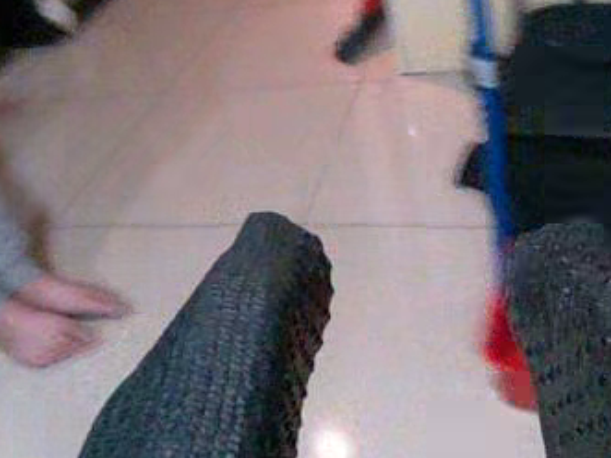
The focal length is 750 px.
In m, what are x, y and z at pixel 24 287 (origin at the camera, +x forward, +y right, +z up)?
(1.217, -0.434, -0.089)

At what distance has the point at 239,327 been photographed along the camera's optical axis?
2.85 inches

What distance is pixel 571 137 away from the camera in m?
0.950

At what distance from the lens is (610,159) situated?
3.103 ft

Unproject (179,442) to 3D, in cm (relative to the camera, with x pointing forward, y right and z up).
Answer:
(6.3, -1.0, -1.7)

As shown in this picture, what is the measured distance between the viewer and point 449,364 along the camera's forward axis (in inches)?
39.37

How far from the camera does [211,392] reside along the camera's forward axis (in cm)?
6.6

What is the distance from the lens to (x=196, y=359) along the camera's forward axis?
0.069 m

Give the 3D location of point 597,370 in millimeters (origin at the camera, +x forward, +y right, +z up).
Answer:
(73, 29, -14)

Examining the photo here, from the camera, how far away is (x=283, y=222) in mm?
94

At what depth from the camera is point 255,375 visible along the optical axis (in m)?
0.068

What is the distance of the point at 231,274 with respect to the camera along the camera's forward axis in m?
0.080
